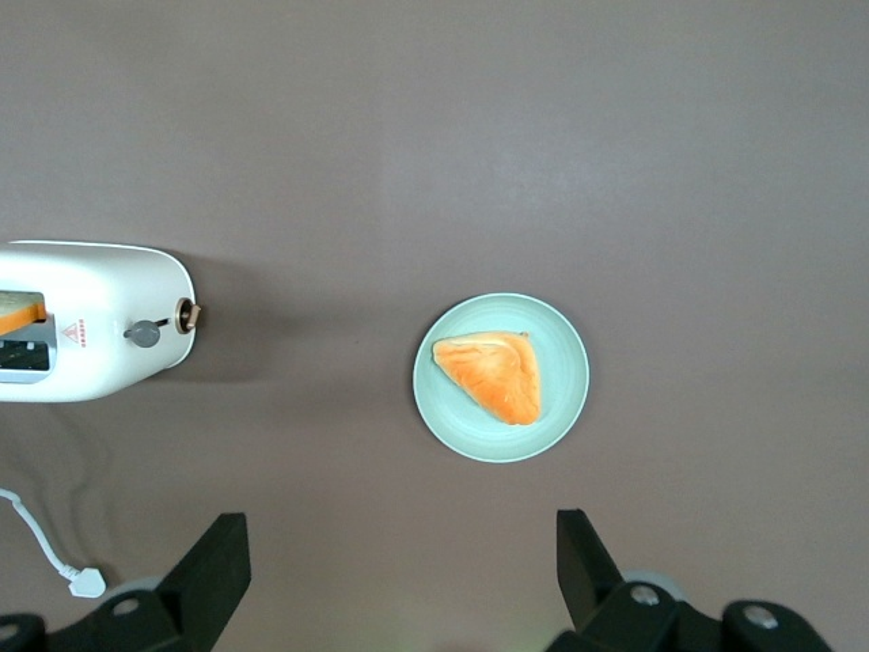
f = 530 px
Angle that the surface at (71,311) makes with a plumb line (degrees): 88 deg
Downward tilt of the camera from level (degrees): 80 deg
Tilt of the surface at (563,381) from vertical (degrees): 81 deg
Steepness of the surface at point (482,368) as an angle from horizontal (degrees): 13 deg
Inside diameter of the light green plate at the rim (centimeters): 18 centimetres
